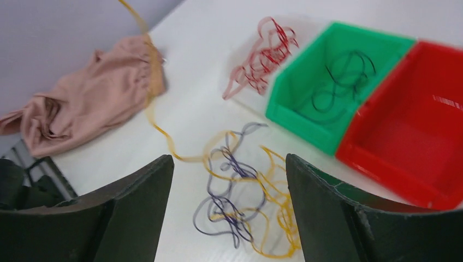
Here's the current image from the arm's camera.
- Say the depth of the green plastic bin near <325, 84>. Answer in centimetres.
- 39.5 centimetres
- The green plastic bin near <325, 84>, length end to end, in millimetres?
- 183 millimetres
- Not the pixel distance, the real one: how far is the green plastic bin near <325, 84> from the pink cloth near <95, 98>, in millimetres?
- 485 millimetres
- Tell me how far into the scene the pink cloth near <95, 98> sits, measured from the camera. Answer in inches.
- 21.0 inches
